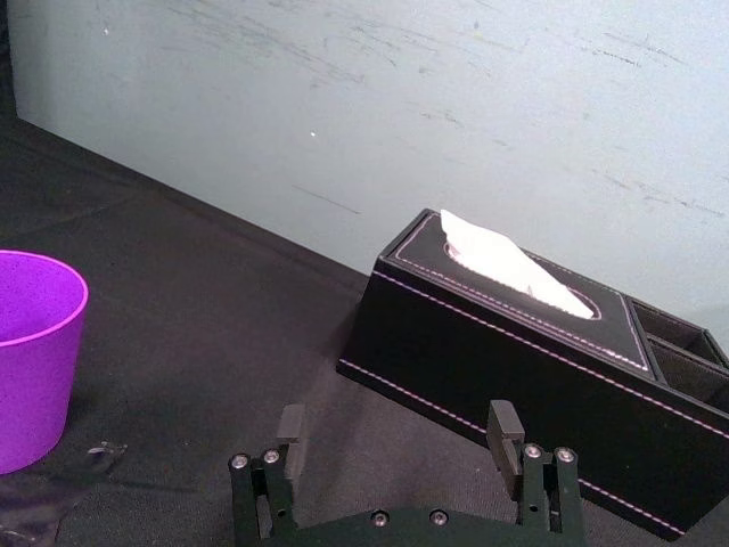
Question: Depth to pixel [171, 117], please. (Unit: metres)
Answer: 0.753 metres

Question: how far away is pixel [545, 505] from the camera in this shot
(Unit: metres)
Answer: 0.139 metres

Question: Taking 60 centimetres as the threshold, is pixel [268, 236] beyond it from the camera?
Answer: no

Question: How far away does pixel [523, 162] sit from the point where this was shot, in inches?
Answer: 23.1 inches

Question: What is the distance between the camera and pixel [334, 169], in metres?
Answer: 0.685 metres

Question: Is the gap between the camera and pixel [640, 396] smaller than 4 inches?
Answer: no

